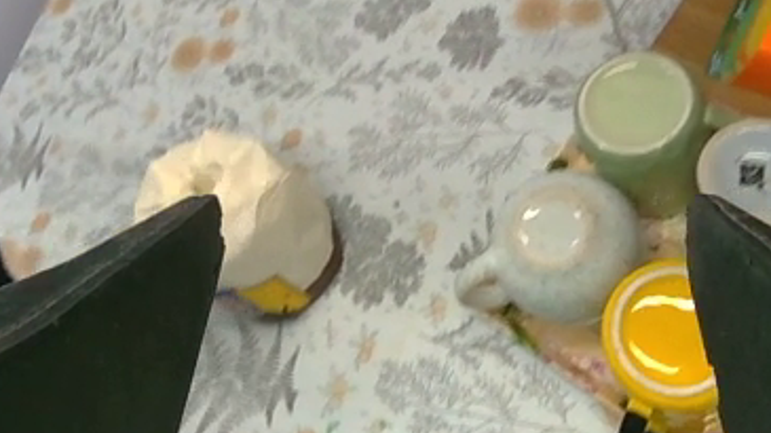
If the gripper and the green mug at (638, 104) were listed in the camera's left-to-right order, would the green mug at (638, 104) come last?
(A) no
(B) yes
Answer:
(B)
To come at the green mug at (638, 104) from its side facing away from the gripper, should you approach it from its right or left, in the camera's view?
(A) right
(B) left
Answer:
(A)
